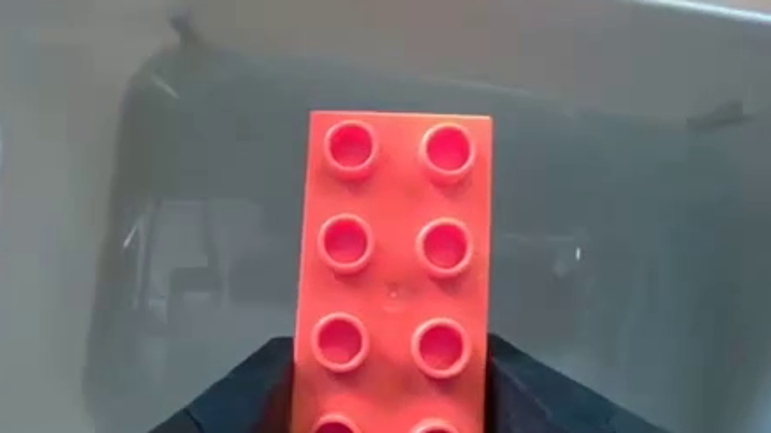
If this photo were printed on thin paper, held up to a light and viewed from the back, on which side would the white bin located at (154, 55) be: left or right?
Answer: right
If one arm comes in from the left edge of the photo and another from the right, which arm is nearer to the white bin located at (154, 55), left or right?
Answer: left
